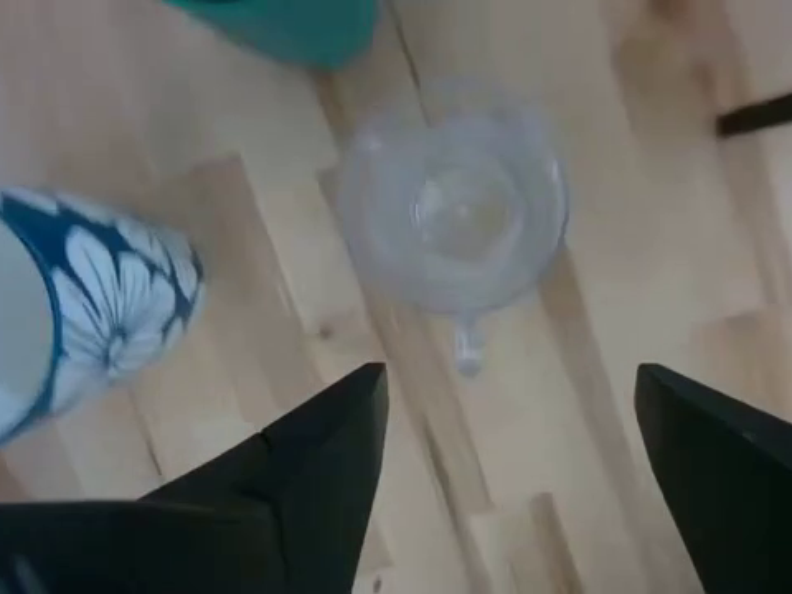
Prompt: What horizontal-and-vertical displacement aligns the gripper with the patterned mug located at (76, 294)?
Options: 12.8 centimeters to the right, 0.1 centimeters up | 12.8 centimeters to the left, 0.1 centimeters up
Response: 12.8 centimeters to the left, 0.1 centimeters up

Prompt: What horizontal-and-vertical displacement aligns the gripper with the dark teal-green cup located at (307, 32)?
Options: 6.6 centimeters to the left, 7.6 centimeters up | 6.6 centimeters to the left, 7.6 centimeters down | 6.6 centimeters to the right, 7.6 centimeters up | 6.6 centimeters to the right, 7.6 centimeters down
Response: 6.6 centimeters to the left, 7.6 centimeters up

Prompt: What is the remaining forward travel for the fingers to reach the dark teal-green cup located at (307, 32)?
Options: 5.9 centimeters | 9.8 centimeters | 16.2 centimeters | 3.6 centimeters
Response: 9.8 centimeters

Prompt: How much approach distance remains between the fingertips and the patterned mug located at (76, 294)?
Options: 2.6 centimeters | 9.6 centimeters | 5.0 centimeters
Response: 5.0 centimeters

